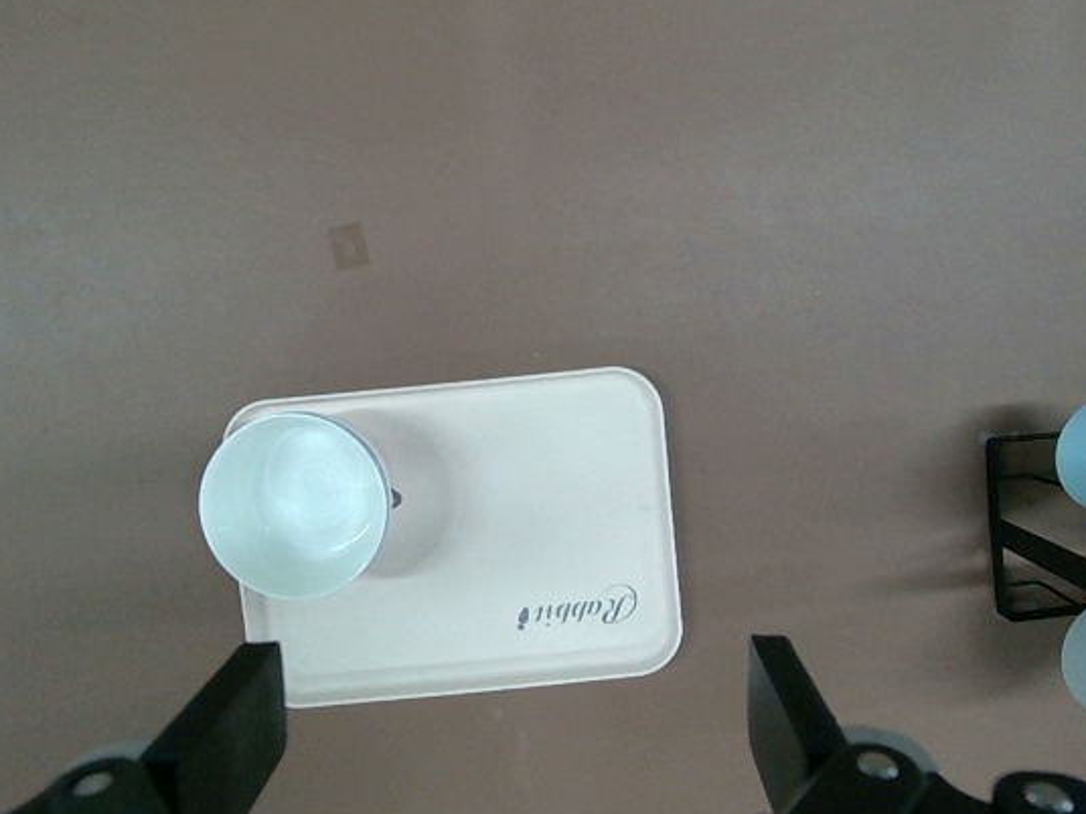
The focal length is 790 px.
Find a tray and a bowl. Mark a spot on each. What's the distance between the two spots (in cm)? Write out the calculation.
Tray: at (523, 511), depth ~ 55.7 cm
Bowl: at (296, 505), depth ~ 54.0 cm
Offset across the image ~ 15.6 cm
Depth offset = 55.7 - 54.0 = 1.7 cm
Distance = sqrt(offset across the image**2 + depth offset**2) = sqrt(15.6**2 + 1.7**2) = 15.7 cm
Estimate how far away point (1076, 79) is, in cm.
54.2
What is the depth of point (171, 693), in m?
0.56
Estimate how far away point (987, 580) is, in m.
0.56
